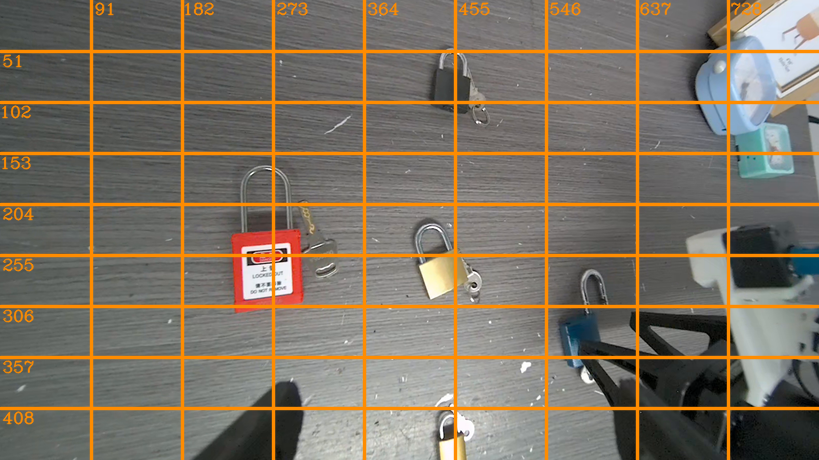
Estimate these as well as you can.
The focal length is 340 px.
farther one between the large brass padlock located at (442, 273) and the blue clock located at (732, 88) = blue clock
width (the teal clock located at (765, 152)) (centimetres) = 7
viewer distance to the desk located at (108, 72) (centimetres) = 21
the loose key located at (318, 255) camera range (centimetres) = 25
